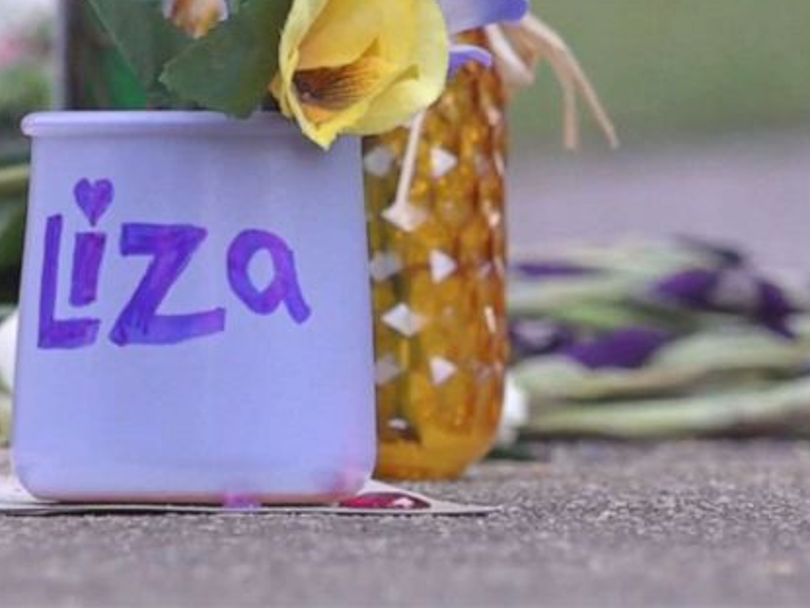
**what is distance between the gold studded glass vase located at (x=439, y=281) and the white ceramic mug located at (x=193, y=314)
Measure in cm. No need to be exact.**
Roughly 13 centimetres.

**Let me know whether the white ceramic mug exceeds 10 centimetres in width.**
No.

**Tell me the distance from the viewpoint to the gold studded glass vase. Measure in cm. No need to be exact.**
Roughly 92 centimetres.

